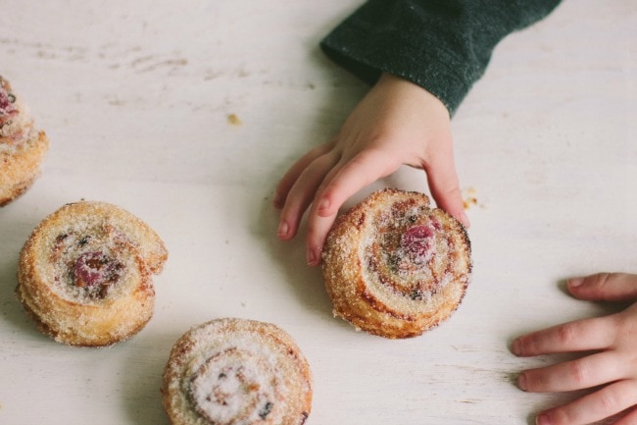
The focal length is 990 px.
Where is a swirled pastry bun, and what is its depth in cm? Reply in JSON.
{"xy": [89, 274], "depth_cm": 46.6}
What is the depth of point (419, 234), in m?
0.493
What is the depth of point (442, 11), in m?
0.560
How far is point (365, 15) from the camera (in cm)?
57.5
